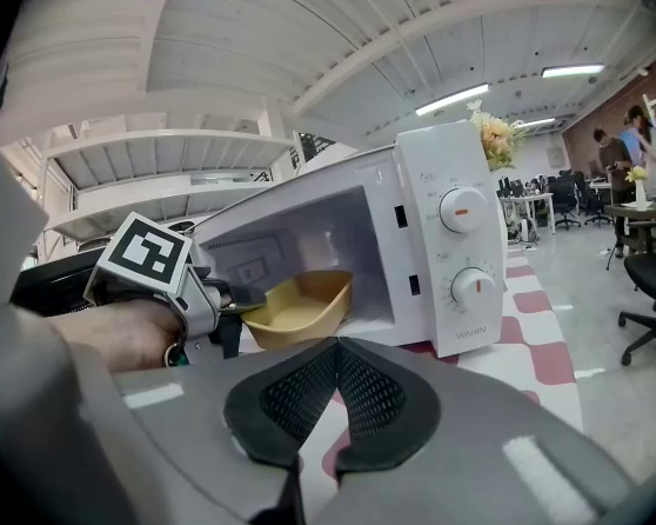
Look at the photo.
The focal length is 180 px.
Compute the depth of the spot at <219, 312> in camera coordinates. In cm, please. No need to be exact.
17 cm from the camera.

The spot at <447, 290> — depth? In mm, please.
Close to 150 mm.

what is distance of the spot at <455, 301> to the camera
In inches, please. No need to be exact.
The spot at <455, 301> sits about 6 in away.

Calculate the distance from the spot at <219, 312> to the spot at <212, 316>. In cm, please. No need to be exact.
Somewhere around 4 cm.

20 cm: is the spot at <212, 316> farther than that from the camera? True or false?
false

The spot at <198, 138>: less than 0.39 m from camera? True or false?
false

